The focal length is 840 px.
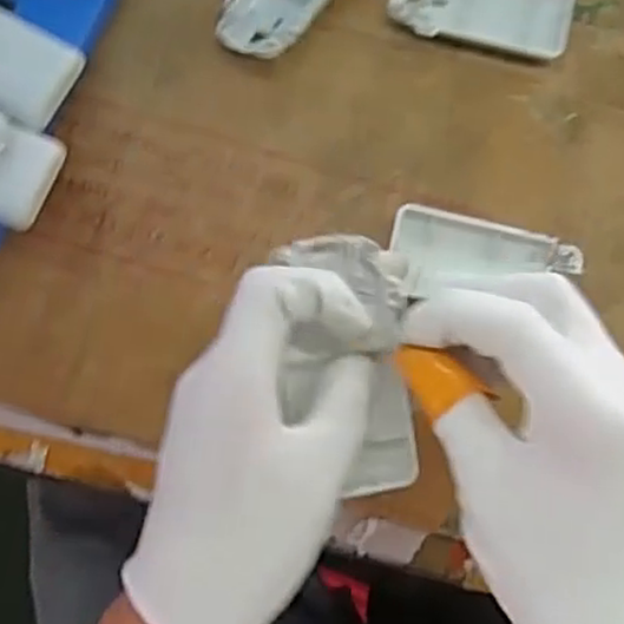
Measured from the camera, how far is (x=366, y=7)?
1.433 ft

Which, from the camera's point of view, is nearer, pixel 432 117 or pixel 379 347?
pixel 379 347

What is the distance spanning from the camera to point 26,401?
42.4 cm

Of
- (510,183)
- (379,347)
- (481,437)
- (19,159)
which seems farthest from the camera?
(510,183)

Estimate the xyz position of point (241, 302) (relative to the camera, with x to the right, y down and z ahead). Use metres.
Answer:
(-0.024, -0.004, 0.294)

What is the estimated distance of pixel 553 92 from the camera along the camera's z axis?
1.427 ft

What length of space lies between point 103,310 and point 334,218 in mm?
126

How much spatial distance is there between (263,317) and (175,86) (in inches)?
7.74

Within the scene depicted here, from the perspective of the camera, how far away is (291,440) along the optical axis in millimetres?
295

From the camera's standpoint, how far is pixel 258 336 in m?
0.292

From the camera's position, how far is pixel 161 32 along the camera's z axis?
437 mm

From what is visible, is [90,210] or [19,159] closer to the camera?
[19,159]

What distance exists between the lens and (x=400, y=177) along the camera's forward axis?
0.433m

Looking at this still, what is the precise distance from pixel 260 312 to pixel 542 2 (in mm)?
259

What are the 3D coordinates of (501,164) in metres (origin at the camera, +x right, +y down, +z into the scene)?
(0.100, -0.078, 0.431)

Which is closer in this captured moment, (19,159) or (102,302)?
(19,159)

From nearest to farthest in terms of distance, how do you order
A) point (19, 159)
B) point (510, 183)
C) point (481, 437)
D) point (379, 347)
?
point (481, 437) < point (379, 347) < point (19, 159) < point (510, 183)

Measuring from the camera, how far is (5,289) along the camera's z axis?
0.425 m

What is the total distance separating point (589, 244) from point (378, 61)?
0.146m

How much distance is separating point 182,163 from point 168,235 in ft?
0.127

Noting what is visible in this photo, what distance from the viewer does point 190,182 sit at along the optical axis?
433 millimetres

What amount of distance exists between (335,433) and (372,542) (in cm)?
13.4

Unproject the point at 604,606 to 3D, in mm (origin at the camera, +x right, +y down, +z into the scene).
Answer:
(94, 93, 276)
